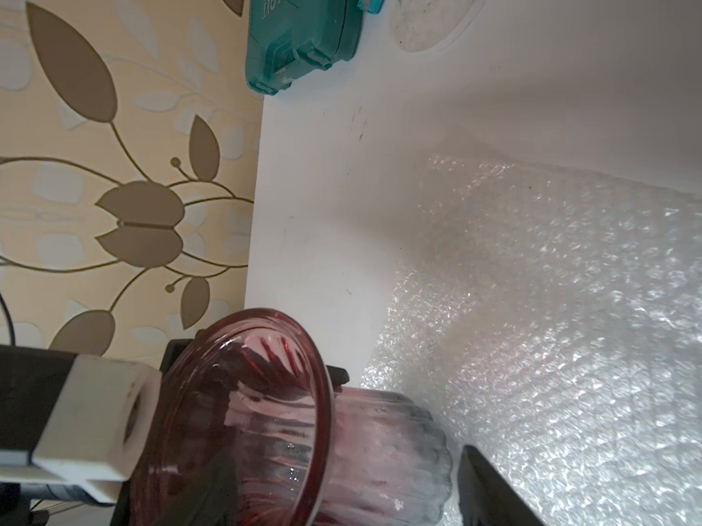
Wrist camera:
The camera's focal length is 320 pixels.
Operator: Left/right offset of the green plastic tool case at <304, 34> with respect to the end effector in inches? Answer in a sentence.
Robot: Measured sideways from the fingers, the position of the green plastic tool case is 1.8in to the left.
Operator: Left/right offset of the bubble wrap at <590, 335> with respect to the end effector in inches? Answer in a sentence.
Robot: Measured sideways from the fingers, the position of the bubble wrap is 5.9in to the right.
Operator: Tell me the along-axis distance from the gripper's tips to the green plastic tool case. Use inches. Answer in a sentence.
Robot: The approach depth from the fingertips to the green plastic tool case is about 15.3in.
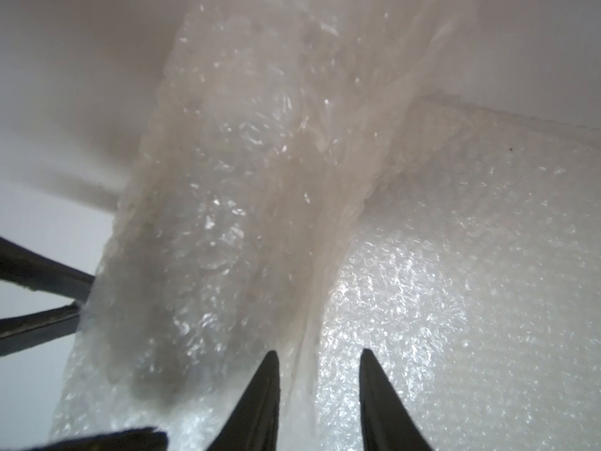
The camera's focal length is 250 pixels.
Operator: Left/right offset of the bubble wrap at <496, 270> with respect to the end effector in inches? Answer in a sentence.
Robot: Measured sideways from the fingers, the position of the bubble wrap at <496, 270> is 4.8in to the right.
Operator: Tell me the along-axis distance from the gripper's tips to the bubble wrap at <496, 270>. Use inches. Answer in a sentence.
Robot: The approach depth from the fingertips to the bubble wrap at <496, 270> is about 3.0in.
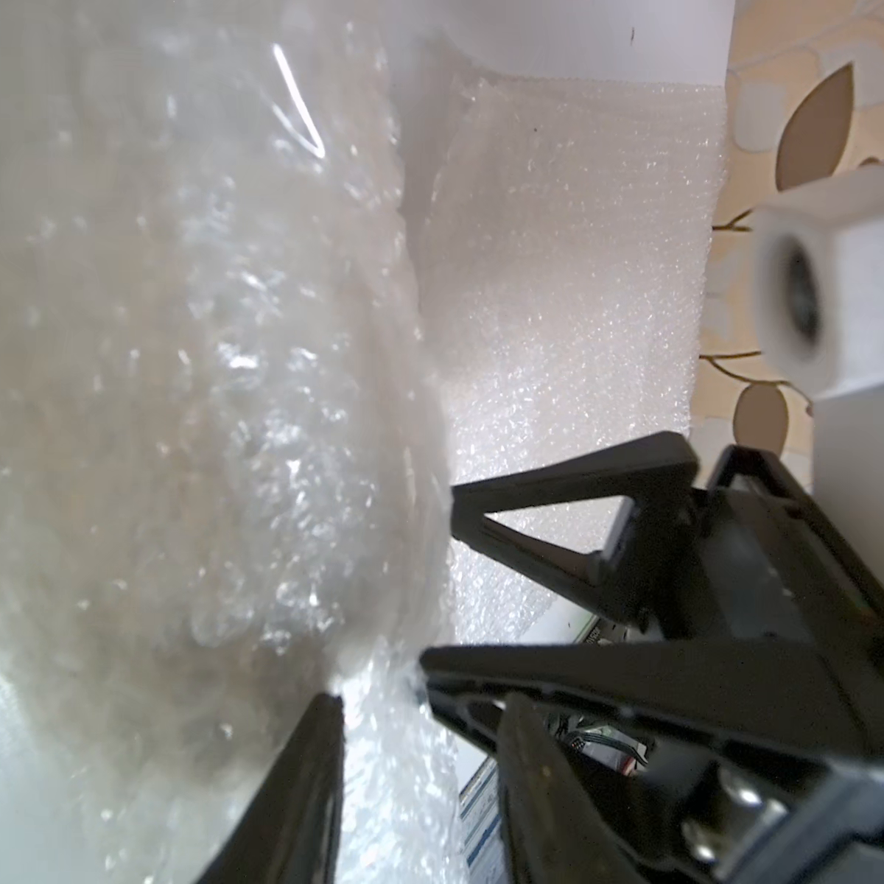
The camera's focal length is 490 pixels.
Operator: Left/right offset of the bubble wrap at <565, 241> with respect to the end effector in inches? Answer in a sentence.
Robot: Measured sideways from the fingers, the position of the bubble wrap at <565, 241> is 3.3in to the right.
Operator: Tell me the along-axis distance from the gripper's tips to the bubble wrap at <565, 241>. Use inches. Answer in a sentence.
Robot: The approach depth from the fingertips to the bubble wrap at <565, 241> is about 9.8in.
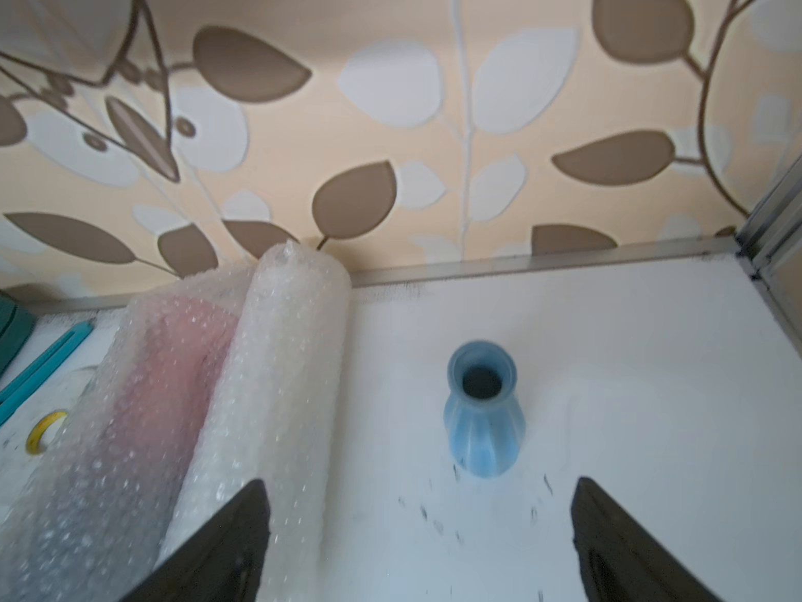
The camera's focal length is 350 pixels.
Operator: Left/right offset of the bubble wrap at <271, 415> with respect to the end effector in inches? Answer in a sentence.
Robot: Measured sideways from the fingers, the position of the bubble wrap at <271, 415> is 4.0in to the left.
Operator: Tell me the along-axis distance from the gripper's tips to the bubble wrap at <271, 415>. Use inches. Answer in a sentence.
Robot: The approach depth from the fingertips to the bubble wrap at <271, 415> is about 4.8in.
